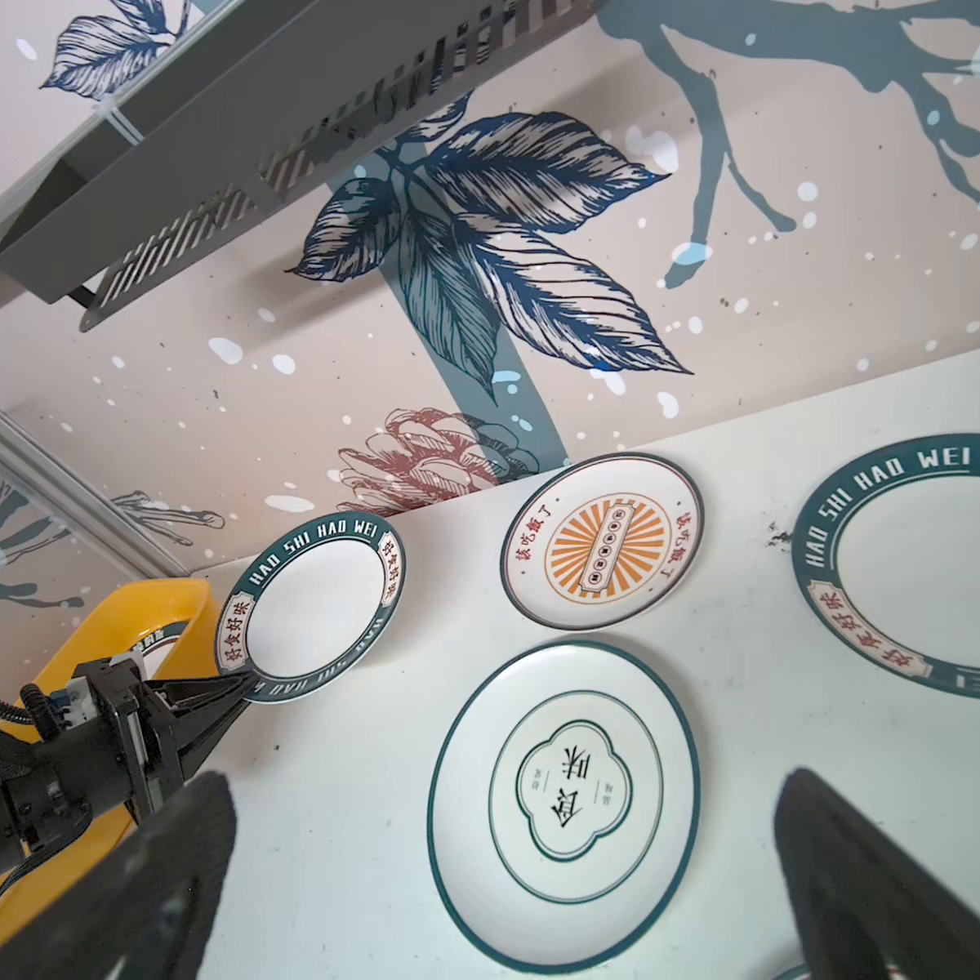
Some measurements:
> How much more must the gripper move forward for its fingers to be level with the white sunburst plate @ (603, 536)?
Approximately 34 cm
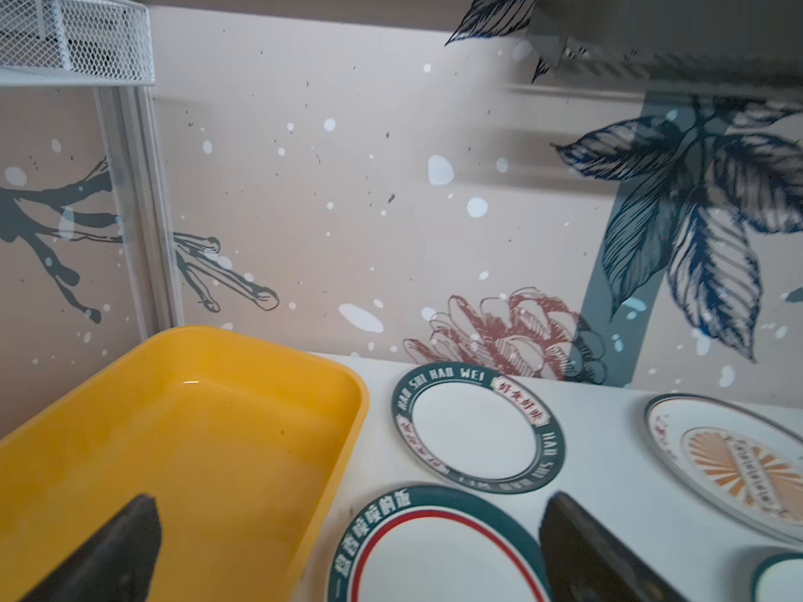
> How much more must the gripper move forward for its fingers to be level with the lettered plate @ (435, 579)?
Approximately 12 cm
